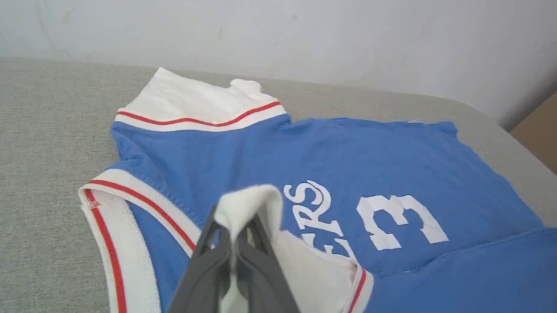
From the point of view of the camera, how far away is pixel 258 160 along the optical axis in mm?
271

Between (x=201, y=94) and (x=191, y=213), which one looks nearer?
(x=191, y=213)

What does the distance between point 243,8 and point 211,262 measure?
48.9cm

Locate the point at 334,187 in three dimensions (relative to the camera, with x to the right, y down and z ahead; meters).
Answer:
(0.051, 0.029, 0.281)

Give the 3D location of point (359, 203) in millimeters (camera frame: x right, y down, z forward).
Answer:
(72, 43, 278)

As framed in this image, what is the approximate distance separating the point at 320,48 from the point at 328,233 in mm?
448

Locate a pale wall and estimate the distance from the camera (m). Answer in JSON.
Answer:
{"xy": [244, 7], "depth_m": 0.481}

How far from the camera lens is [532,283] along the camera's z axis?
0.932 feet

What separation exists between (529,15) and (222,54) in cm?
69.1

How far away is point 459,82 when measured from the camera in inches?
32.26

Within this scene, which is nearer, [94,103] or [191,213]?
[191,213]

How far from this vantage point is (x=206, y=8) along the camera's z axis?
1.514 ft

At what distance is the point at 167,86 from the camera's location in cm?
32.9

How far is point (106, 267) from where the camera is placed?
0.547 ft

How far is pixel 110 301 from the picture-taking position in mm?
156

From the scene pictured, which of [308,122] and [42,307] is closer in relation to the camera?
[42,307]

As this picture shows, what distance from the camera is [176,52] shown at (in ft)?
1.640

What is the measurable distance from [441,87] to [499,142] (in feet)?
1.108
